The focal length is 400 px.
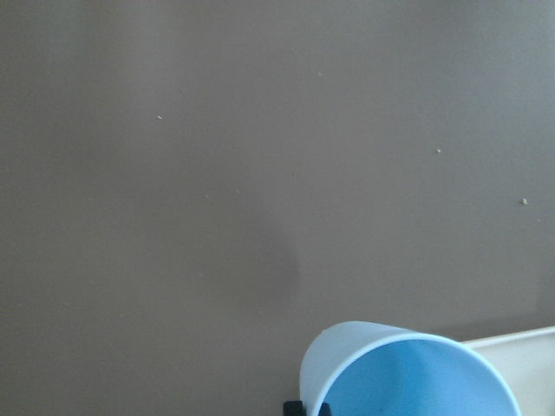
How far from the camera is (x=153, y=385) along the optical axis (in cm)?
25.8

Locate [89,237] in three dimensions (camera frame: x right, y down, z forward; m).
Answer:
(-0.119, 0.017, 0.255)

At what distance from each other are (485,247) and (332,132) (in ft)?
0.456

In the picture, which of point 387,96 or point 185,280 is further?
point 387,96

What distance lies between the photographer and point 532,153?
11.75 inches

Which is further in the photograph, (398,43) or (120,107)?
(398,43)

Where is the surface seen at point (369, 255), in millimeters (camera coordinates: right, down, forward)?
(64, 31, 280)

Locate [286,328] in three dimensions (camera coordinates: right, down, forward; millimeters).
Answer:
(6, 79, 270)

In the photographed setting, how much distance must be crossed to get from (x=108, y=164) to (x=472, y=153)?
25.1 cm

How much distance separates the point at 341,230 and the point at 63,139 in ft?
0.621

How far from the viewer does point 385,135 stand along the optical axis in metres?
0.284

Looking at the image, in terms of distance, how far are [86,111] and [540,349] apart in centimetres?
35.8

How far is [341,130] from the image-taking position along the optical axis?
0.279 m

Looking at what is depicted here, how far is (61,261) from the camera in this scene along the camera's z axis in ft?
0.827

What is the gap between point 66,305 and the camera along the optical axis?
0.827 ft

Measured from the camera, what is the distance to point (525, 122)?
11.75 inches

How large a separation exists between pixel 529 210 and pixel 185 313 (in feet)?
0.844

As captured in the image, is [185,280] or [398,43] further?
[398,43]

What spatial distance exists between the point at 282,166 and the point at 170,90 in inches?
3.48

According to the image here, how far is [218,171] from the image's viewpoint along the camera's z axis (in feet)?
0.876

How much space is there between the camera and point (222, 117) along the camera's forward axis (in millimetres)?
268
